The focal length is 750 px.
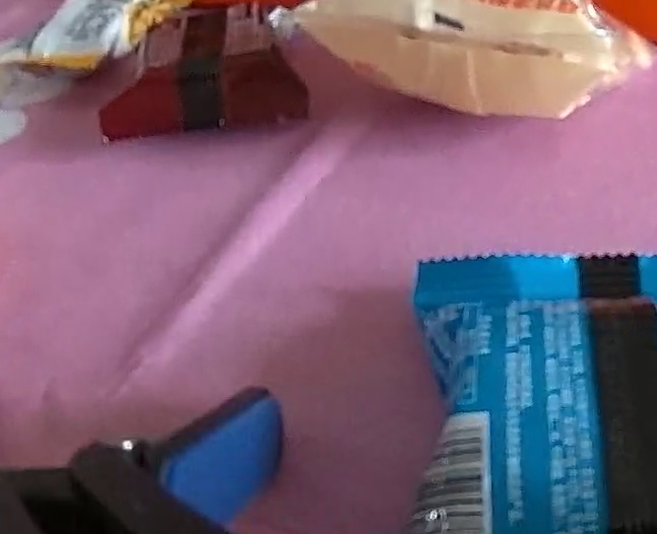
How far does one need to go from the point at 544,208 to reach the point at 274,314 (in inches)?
3.17

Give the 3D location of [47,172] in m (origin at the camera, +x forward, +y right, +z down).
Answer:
(0.269, -0.107, -0.033)

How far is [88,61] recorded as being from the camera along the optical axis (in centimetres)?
29.5

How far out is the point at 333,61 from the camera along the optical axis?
29.0 cm

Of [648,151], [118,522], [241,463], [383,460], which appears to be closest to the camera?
[118,522]

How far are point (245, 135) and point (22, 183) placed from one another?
0.290ft

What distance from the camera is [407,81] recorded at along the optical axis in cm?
22.6

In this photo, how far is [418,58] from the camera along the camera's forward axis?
219 millimetres

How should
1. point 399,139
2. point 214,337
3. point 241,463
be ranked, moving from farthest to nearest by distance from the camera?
point 399,139 > point 214,337 > point 241,463

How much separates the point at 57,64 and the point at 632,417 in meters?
0.272

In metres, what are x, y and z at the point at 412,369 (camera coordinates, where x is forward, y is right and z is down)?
(0.172, 0.019, 0.023)

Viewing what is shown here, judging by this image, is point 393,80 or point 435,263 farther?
point 393,80

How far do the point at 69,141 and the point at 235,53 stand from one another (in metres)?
0.080

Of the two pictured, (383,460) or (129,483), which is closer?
(129,483)

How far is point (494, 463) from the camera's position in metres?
0.113

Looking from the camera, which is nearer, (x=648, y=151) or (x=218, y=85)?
(x=648, y=151)

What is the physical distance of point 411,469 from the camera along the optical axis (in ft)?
0.499

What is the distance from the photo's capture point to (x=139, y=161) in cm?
26.2

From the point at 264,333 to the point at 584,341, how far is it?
8.7cm

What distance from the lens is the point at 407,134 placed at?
245mm

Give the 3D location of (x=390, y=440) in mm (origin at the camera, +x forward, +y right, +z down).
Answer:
(159, 12, 37)

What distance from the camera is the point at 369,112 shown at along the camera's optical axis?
258mm

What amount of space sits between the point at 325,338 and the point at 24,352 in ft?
0.286
